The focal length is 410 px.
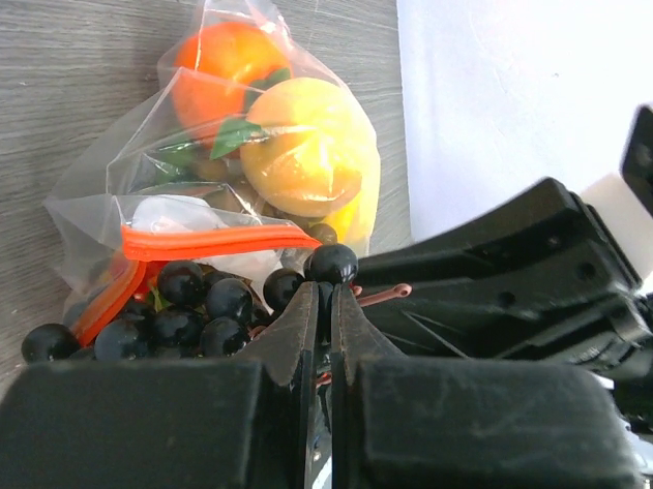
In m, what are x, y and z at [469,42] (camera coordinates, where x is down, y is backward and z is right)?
(-0.310, -0.618, 0.219)

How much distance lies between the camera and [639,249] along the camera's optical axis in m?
0.170

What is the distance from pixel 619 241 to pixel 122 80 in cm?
27.4

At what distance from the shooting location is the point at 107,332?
14.7 cm

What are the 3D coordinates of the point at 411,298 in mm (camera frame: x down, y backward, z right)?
(24, -182, 38)

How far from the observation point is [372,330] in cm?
9.9

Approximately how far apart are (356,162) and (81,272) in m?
0.166

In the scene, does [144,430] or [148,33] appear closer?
[144,430]

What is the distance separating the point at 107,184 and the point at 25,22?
3.27 inches

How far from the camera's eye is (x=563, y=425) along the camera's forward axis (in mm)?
31

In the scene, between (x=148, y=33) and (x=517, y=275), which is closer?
(x=517, y=275)

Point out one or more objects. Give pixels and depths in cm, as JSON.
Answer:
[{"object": "orange fruit", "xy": [215, 71], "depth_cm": 23.2}, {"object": "yellow-orange fruit", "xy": [306, 152], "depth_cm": 22.7}]

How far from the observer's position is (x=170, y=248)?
0.509 feet

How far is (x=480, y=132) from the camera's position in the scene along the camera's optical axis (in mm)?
657

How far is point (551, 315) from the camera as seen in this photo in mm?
169

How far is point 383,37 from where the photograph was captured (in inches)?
22.02

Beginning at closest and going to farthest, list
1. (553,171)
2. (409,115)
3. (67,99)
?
(67,99)
(553,171)
(409,115)

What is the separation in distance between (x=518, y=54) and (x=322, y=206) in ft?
1.728
